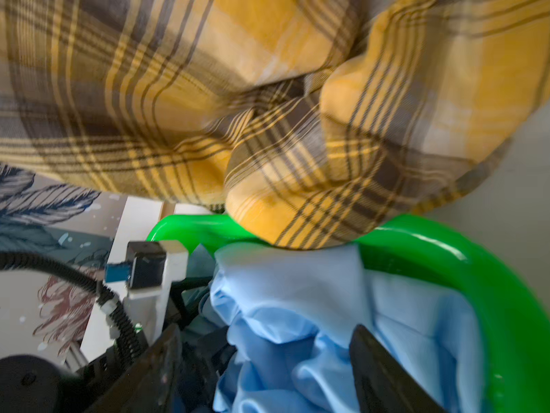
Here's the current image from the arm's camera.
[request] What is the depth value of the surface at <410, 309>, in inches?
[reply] 5.1
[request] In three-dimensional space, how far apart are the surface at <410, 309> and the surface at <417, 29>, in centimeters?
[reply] 19.4
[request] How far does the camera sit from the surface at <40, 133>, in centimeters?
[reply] 15.7
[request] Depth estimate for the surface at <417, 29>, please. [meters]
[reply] 0.186
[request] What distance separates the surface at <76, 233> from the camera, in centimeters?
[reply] 61.6
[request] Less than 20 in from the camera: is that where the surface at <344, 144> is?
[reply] yes
